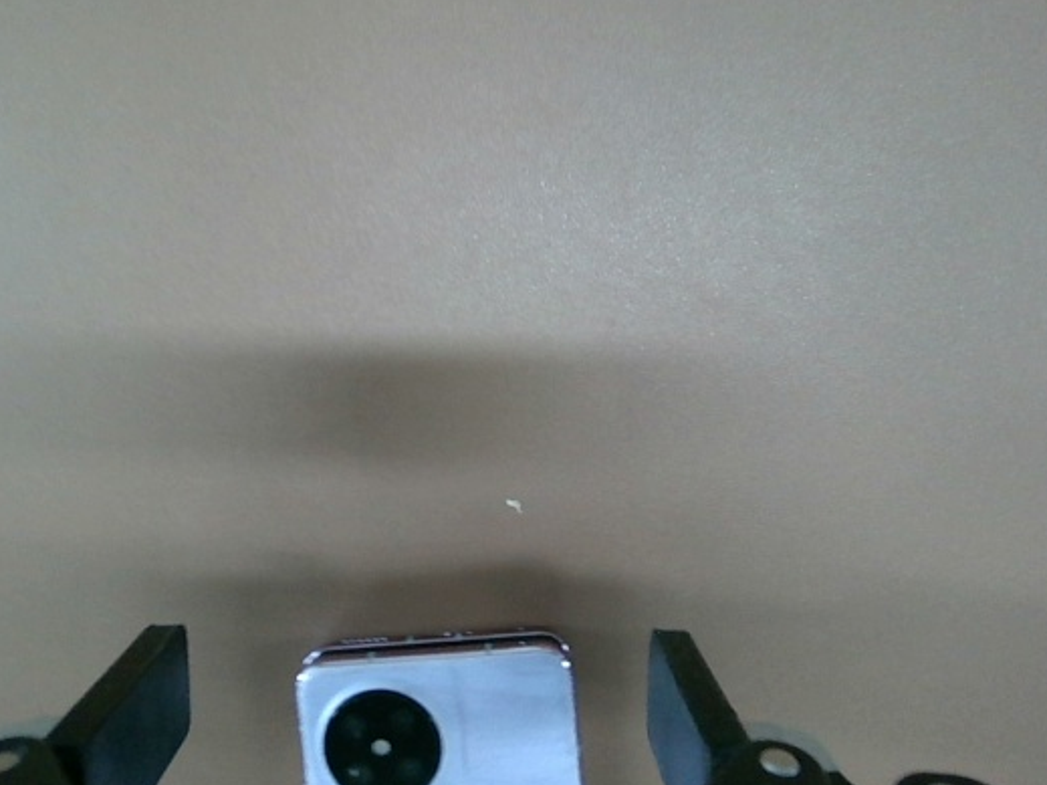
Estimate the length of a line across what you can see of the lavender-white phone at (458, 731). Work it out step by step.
Real size ≈ 7.2 cm
Edges: (300, 738), (575, 727)
Apparent size = √((575 − 300)² + (738 − 727)²) = 275 px
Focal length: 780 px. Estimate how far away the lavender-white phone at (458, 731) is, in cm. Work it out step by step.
Distance from the camera = focal length × real size ÷ apparent size = 780 × 7.2 ÷ 275 = 20.4 cm
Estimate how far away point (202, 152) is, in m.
0.214
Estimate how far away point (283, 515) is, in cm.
21.9
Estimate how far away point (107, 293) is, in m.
0.217
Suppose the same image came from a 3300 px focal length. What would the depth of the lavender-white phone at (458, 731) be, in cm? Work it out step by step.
Distance from the camera = focal length × real size ÷ apparent size = 3300 × 7.2 ÷ 275 = 86.4 cm
